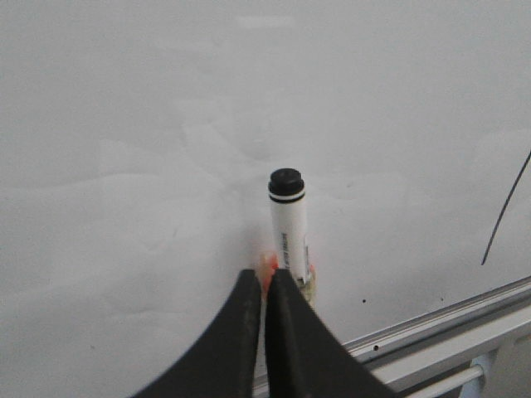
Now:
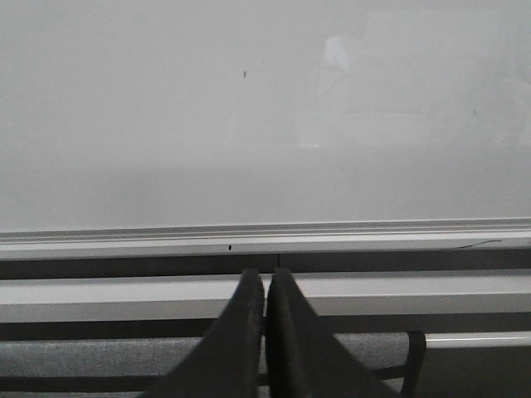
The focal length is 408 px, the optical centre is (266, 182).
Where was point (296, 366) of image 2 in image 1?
on the gripper
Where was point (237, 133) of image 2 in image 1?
out of view
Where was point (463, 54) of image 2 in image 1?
[66, 297]
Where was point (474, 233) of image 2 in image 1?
out of view
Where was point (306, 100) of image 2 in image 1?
out of view
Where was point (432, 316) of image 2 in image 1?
out of view
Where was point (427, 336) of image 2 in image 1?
out of view
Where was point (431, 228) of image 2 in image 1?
out of view
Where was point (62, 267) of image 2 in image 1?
out of view
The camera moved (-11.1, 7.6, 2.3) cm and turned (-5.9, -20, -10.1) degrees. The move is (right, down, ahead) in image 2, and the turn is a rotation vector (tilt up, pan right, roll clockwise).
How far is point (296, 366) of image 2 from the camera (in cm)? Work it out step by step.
Match in image 1: it moves with the camera, so can't triangulate
Estimated depth ≈ 6.8 cm
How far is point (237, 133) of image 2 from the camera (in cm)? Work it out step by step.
Match in image 1: out of view, so can't triangulate
Estimated depth ≈ 20.7 cm
